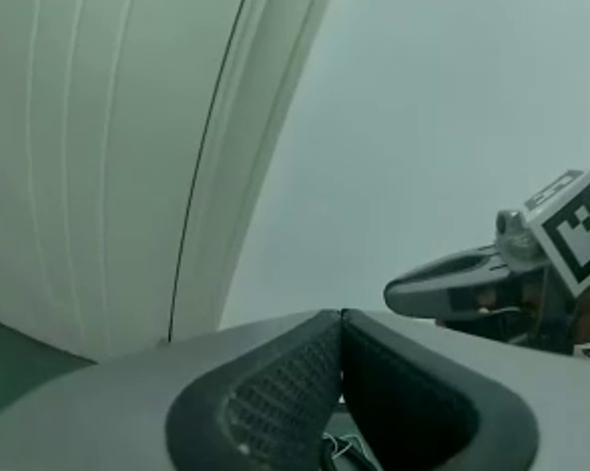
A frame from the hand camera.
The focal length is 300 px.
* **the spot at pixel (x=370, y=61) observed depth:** 0.387 metres
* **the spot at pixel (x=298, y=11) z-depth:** 0.344 metres
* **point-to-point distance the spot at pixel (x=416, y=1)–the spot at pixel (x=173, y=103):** 0.404 metres
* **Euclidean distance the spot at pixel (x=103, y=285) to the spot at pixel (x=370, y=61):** 0.739 metres
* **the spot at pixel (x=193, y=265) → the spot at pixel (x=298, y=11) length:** 0.508 metres
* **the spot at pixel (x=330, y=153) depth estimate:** 0.477 metres
